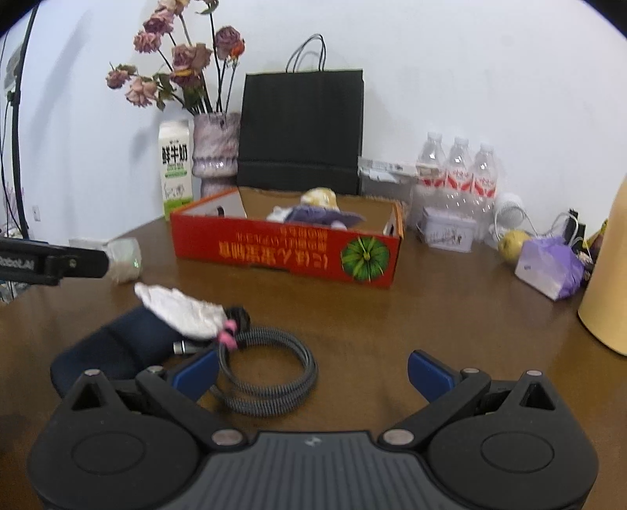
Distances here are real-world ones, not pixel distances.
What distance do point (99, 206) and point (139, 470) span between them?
3.769 feet

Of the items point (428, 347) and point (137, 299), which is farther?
point (137, 299)

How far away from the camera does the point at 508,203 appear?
501 mm

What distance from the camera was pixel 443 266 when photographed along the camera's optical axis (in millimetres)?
433

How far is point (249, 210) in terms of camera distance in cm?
58.7

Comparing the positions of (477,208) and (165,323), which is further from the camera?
(477,208)

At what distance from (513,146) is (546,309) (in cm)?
40.6

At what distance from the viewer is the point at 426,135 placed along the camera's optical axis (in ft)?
1.797

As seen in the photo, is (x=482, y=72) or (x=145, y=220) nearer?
(x=482, y=72)

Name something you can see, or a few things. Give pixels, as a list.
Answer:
- coiled cable (266, 372)

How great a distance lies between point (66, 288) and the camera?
308mm

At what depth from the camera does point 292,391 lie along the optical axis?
191mm

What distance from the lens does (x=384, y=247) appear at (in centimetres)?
33.0

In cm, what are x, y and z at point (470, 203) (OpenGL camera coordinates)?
(33.0, 16.9, -54.1)

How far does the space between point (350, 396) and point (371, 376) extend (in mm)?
29

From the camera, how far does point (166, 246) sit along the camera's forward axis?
45.1 cm

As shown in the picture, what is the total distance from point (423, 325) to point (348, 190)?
332 mm

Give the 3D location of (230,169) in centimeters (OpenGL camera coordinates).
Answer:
(-18.0, 24.1, -57.2)
